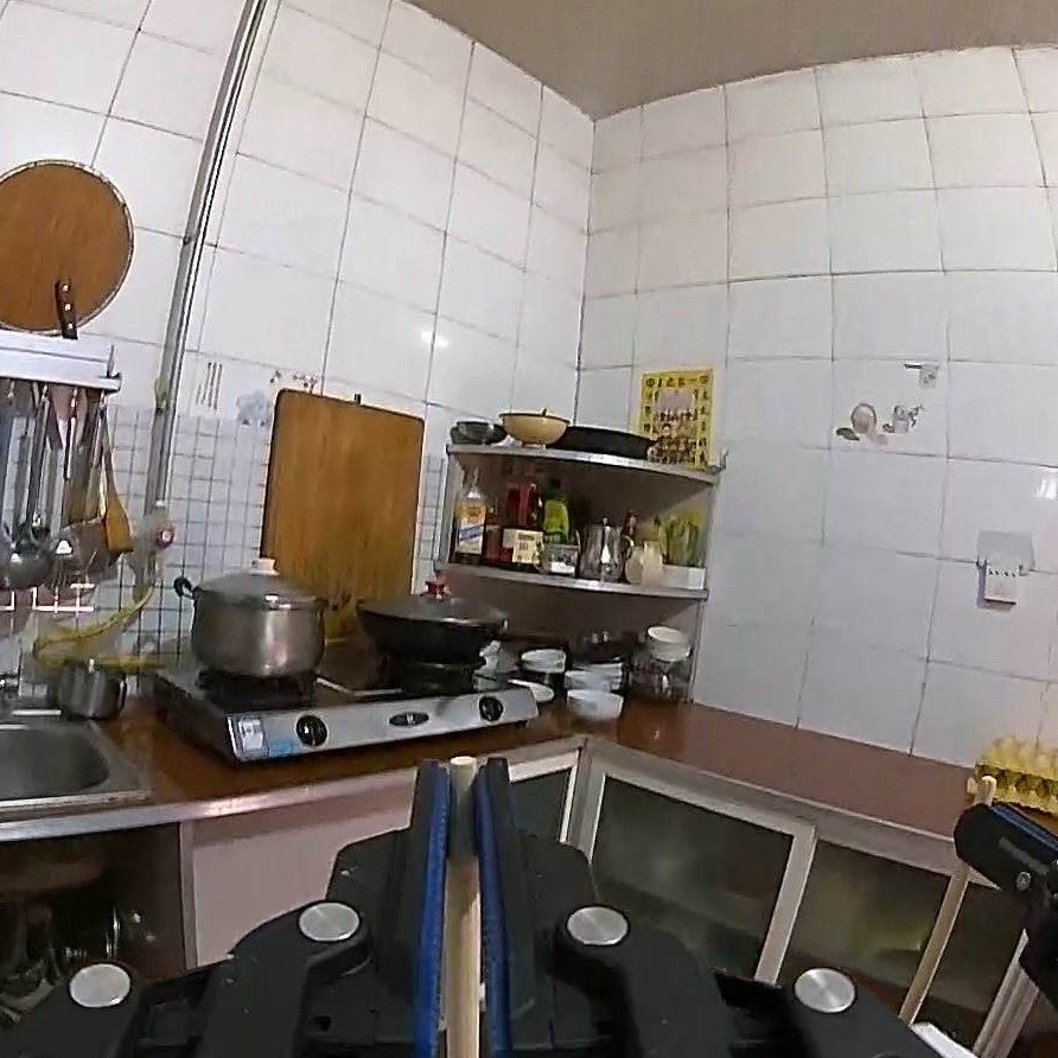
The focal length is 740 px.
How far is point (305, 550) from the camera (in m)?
1.682
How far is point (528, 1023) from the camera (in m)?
0.066
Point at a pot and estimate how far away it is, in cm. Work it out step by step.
Pixel: (253, 625)
Edge pixels: (192, 622), (323, 615)
Size in pixels = sqrt((323 - 192)^2 + (622 - 615)^2) = 131 px
Physical size: about 23.7 cm
Distance = focal length * physical size / size in pixels = 740 * 23.7 / 131 = 133.9 cm
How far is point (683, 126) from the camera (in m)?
1.983
